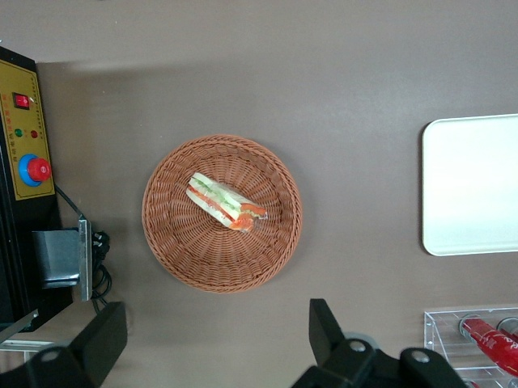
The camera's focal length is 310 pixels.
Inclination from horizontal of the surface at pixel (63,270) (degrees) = 16
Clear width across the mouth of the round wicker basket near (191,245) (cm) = 27.3
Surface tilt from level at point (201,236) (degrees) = 1
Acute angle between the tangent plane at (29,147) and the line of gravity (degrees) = 2
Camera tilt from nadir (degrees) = 7
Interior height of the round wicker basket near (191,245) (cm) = 4.0
